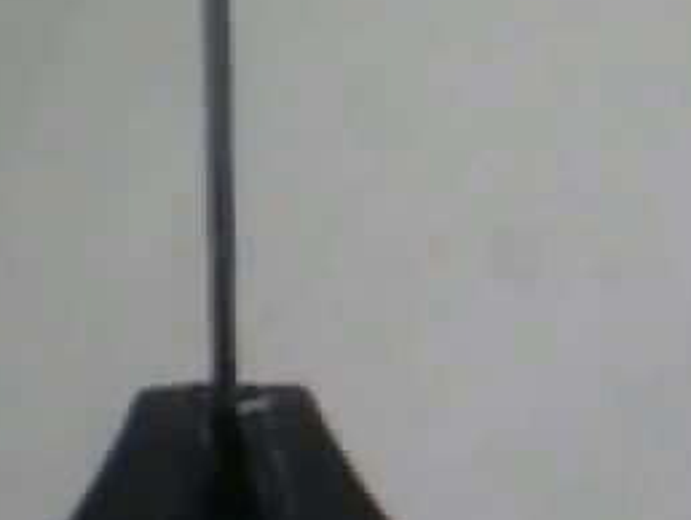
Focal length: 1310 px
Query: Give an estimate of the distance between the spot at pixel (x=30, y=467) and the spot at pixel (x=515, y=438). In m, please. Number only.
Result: 0.078
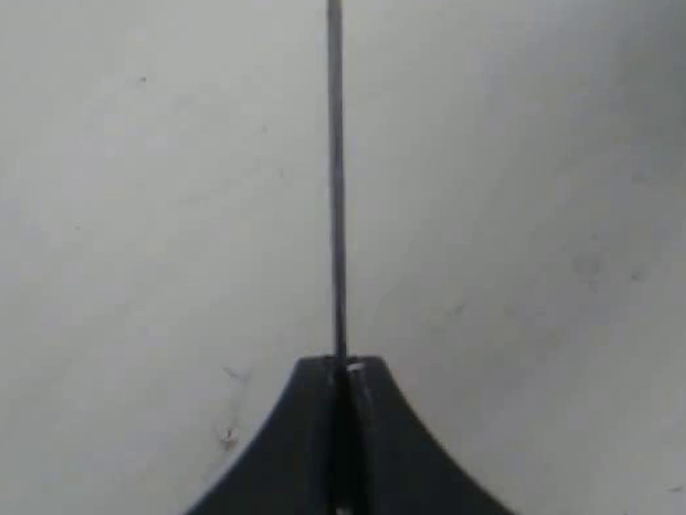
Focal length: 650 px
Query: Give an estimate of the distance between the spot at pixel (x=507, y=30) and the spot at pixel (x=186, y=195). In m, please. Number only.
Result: 0.121
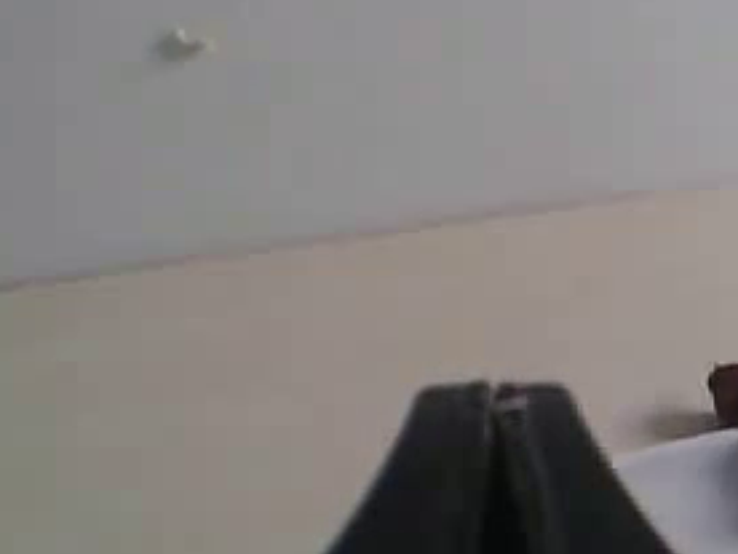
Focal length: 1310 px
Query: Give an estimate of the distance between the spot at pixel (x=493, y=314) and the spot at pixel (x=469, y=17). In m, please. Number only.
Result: 0.154
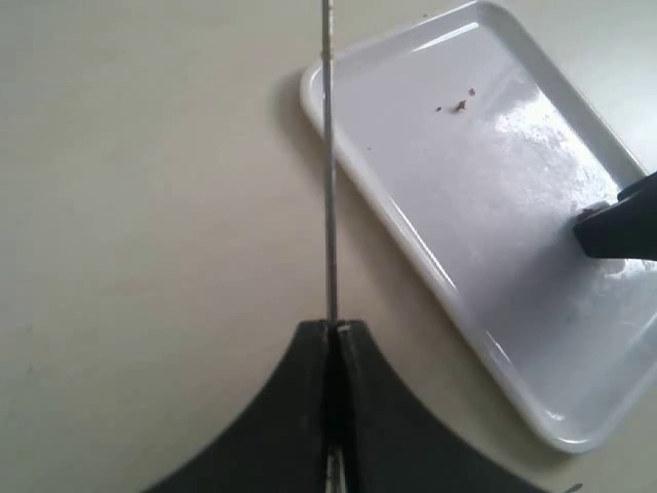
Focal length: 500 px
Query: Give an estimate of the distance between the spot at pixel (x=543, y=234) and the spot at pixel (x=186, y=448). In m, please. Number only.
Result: 0.233
